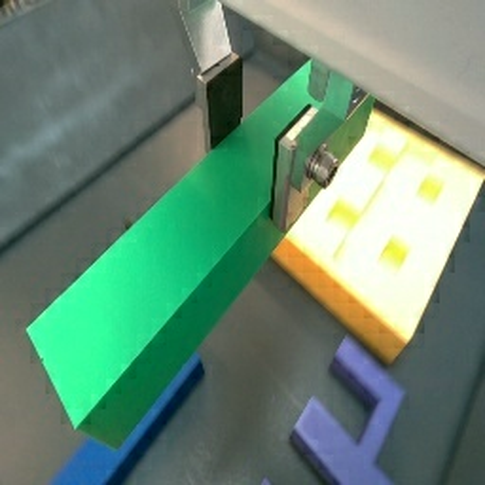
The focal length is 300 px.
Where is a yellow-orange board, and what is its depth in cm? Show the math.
Location: (374, 247)
Edges: (331, 309), (445, 151)
Size in the image = sqrt((445 - 331)^2 + (309 - 151)^2) = 195 px
Physical size ≈ 24.0 cm
Distance from the camera = focal length * physical size / size in the image = 300 * 24.0 / 195 = 36.9 cm
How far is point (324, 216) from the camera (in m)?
0.364
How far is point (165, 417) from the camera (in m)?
0.304
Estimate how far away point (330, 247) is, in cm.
34.3
